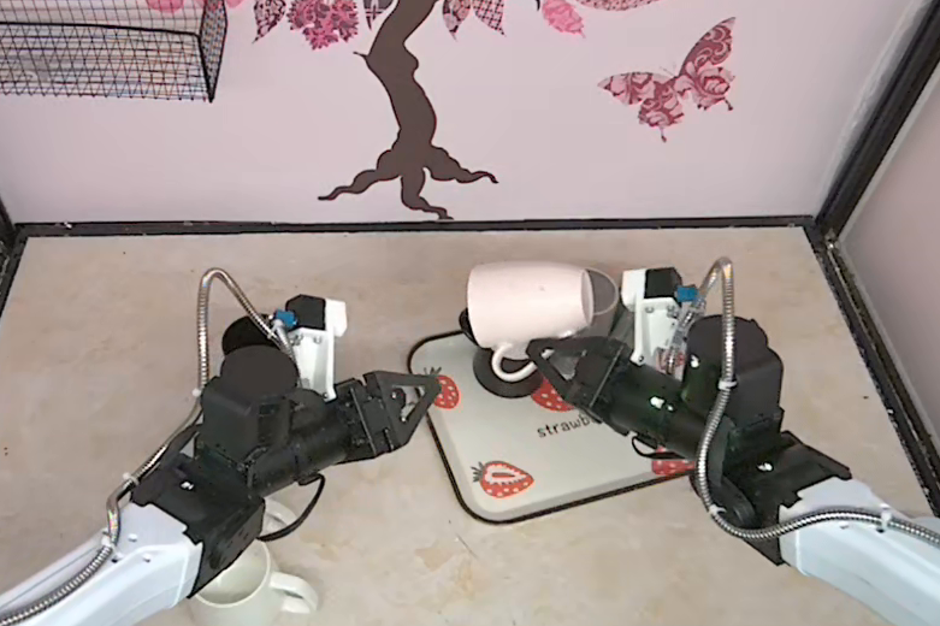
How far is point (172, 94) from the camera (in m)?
0.898
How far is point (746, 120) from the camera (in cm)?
118.5
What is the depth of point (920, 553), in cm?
53.0
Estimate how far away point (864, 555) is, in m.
0.549
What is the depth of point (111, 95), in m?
0.897
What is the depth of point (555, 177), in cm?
123.7
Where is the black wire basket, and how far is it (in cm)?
(154, 31), 83.0 cm
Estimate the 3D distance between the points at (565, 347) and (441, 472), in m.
0.264
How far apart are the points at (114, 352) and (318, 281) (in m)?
0.279
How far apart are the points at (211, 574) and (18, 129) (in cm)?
75.4
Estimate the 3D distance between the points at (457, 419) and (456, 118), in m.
0.406
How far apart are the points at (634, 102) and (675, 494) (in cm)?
51.2
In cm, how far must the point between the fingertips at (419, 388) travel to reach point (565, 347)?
13.6
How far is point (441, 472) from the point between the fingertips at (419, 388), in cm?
21.6
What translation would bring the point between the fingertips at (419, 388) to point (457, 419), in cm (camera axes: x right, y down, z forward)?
5.7, 6.0, 24.8
